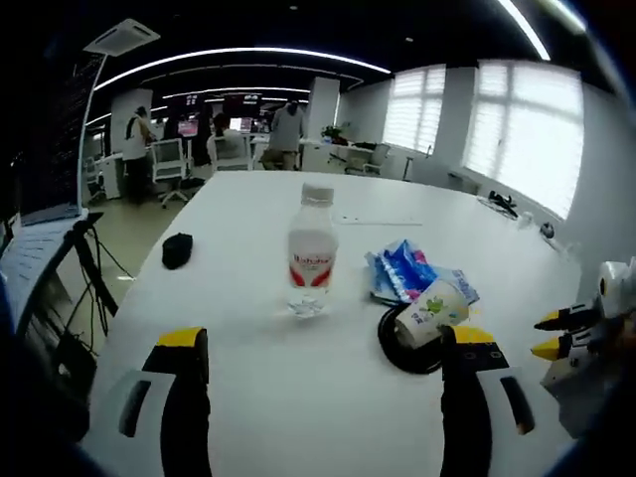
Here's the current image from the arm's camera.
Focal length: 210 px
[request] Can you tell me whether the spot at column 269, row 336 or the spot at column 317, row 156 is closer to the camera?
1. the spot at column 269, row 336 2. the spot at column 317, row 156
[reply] 1.
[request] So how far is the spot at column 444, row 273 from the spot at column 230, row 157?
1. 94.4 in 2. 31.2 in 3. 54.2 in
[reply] 1.
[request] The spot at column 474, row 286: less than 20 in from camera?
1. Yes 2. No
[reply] 1.
